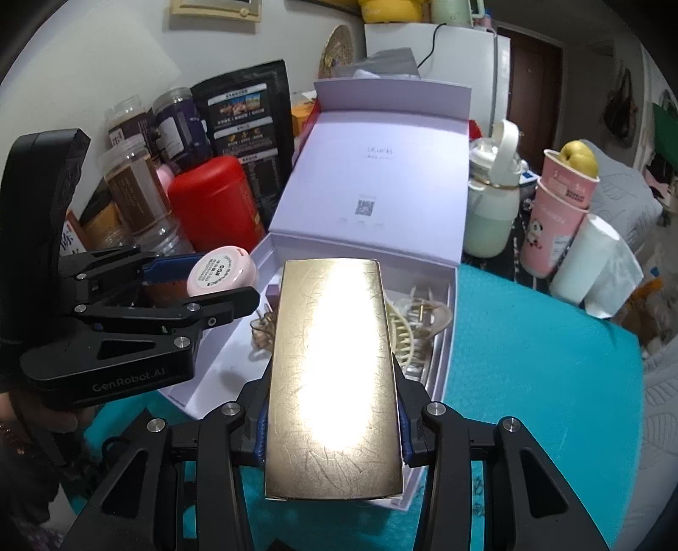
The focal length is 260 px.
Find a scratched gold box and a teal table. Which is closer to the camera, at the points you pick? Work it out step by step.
Scratched gold box: pixel (335, 377), depth ≈ 8.7 cm
Teal table: pixel (530, 360), depth ≈ 21.4 cm
Comparison: 8.7 < 21.4
Answer: scratched gold box
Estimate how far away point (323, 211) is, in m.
0.293
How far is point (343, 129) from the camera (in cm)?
31.7
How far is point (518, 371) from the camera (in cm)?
21.0
